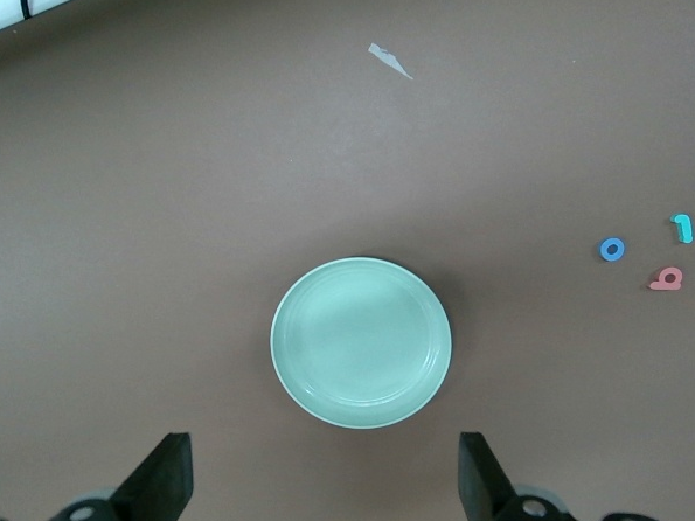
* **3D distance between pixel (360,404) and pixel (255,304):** 166 millimeters.
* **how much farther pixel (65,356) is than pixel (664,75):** 92 millimeters.
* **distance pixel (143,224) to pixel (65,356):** 192 millimeters.
